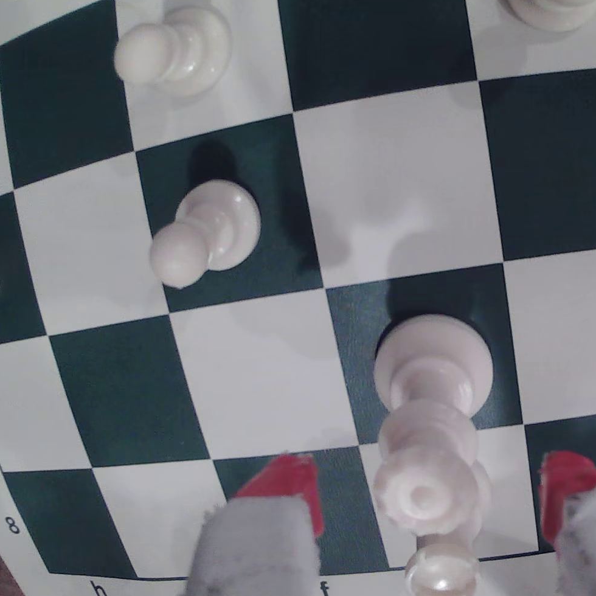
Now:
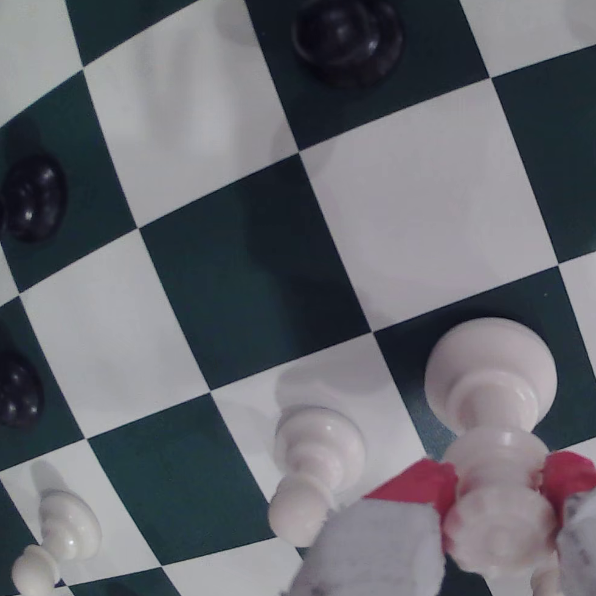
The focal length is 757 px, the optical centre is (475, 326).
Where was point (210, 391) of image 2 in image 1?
out of view
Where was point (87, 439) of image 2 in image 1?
out of view
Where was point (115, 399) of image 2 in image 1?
out of view
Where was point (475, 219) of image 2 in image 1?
out of view
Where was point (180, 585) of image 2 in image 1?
[303, 143]
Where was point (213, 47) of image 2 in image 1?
out of view
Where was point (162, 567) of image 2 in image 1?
[290, 114]
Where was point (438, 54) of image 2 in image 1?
out of view
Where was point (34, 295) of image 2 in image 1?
out of view
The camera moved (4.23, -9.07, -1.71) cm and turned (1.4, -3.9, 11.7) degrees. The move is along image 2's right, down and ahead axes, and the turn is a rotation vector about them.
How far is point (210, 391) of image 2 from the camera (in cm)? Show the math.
Same point in image 1: out of view, so can't triangulate
Depth by eye: about 14.6 cm
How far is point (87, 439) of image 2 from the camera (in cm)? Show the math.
Same point in image 1: out of view, so can't triangulate
Depth by eye: about 15.0 cm
